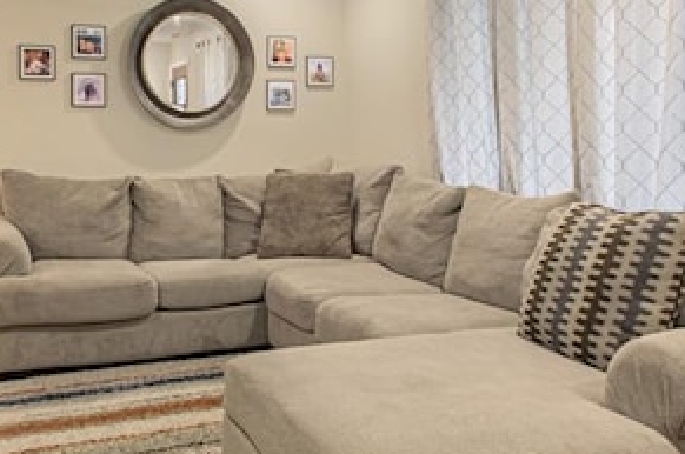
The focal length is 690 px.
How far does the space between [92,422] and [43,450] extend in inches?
10.5

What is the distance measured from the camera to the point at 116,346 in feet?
10.8

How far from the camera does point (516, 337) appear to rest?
8.07 feet

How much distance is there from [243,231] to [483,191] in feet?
4.91

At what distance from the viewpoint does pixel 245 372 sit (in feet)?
6.58

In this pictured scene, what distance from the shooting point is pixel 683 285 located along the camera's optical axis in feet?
7.18

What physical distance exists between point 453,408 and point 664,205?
147 cm

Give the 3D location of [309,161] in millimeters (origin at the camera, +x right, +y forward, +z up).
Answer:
(-255, 4814, 475)

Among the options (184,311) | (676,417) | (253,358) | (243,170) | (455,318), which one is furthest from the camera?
(243,170)

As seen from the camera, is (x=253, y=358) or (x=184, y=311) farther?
(x=184, y=311)

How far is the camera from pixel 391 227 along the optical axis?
142 inches

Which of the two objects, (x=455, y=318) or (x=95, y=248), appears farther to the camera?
(x=95, y=248)

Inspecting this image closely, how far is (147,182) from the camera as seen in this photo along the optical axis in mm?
3887

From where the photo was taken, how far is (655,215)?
7.58 ft

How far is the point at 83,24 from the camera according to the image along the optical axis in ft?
12.9

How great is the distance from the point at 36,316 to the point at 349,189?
1.84 meters

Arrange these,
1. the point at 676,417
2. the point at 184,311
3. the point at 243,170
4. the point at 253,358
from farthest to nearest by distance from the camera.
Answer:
the point at 243,170
the point at 184,311
the point at 253,358
the point at 676,417

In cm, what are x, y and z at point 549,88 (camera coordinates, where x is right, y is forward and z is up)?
(94, 330, 66)

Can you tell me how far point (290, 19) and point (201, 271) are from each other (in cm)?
205

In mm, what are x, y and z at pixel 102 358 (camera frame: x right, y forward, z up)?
(-1174, 3261, -633)

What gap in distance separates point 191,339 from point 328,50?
92.9 inches

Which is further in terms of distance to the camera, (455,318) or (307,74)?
(307,74)

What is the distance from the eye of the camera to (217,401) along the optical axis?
2972 mm
